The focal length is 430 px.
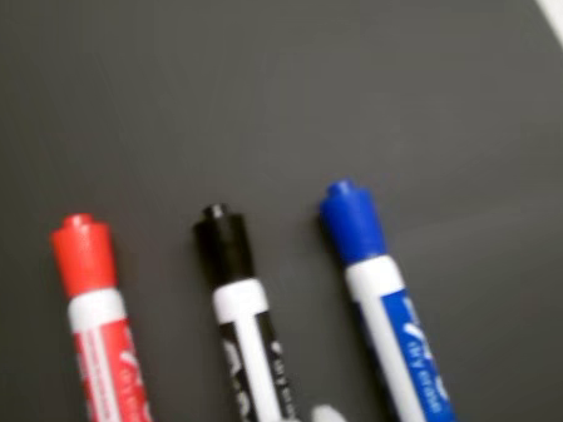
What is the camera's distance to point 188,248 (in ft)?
0.555

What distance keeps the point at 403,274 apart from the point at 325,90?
0.260 ft

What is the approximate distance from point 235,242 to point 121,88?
0.088 m

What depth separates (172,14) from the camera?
7.41 inches

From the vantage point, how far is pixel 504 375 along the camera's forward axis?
0.155 m

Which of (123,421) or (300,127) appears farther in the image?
(300,127)

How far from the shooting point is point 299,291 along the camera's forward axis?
0.537 feet

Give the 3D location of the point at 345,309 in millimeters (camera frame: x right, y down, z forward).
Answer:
(24, 36, 162)

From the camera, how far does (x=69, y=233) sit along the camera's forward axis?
0.496ft

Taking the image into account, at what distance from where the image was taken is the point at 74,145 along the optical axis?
0.180 m

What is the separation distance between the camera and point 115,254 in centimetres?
17.1

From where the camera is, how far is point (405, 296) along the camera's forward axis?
147 millimetres

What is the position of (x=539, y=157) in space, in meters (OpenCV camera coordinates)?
(0.098, -0.021, 0.167)

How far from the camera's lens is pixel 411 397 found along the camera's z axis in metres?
0.138

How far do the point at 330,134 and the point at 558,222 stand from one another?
9.0 cm

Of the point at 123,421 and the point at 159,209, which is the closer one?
the point at 123,421

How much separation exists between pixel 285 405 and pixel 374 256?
5.6 cm

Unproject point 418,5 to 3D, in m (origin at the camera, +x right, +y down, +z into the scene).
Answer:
(0.057, -0.086, 0.181)

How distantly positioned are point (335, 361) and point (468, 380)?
0.152 feet

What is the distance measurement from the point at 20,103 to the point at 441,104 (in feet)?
0.578
